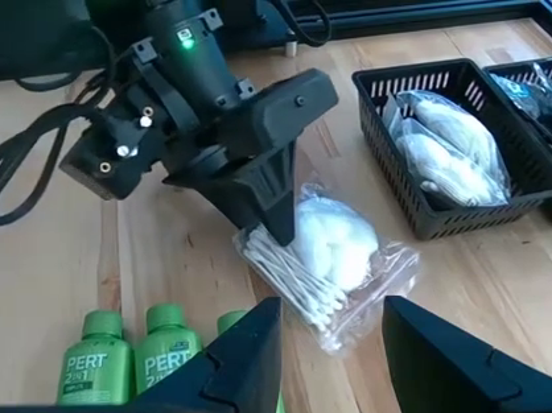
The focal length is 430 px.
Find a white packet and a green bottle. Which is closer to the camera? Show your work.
White packet: pixel (341, 268), depth ≈ 29.2 cm
Green bottle: pixel (95, 383), depth ≈ 23.0 cm
Depths: 23.0 < 29.2
Closer to the camera: green bottle
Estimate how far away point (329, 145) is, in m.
0.380
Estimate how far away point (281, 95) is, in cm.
19.5
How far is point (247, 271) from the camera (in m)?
0.304
